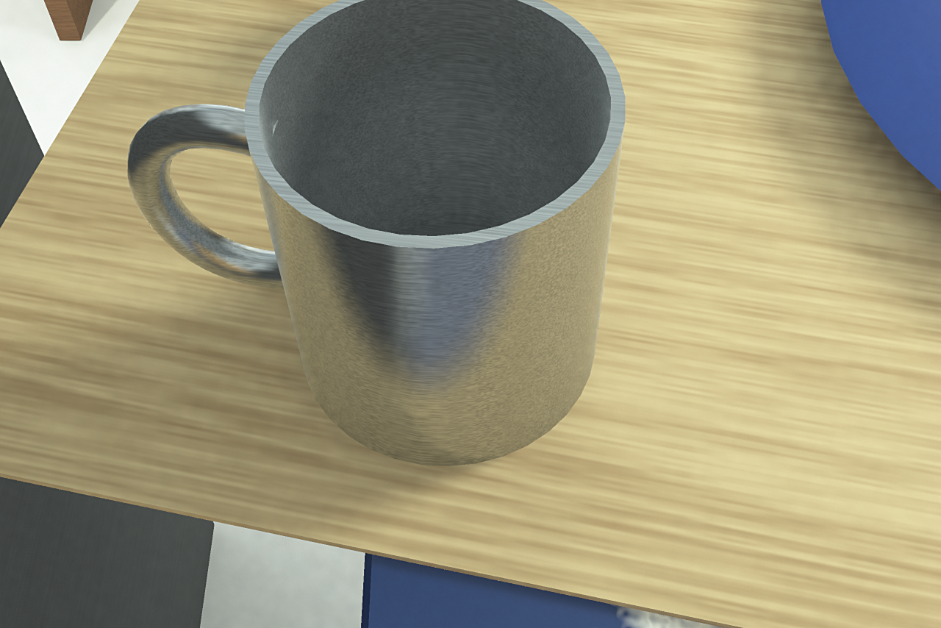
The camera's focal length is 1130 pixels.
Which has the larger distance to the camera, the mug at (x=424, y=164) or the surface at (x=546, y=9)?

the mug at (x=424, y=164)

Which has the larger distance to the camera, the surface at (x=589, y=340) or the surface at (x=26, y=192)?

the surface at (x=26, y=192)

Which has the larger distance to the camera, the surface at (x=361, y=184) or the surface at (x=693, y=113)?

the surface at (x=693, y=113)

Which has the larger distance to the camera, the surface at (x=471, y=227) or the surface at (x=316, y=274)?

the surface at (x=471, y=227)

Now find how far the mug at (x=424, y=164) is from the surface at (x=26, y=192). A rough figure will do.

around 13 centimeters

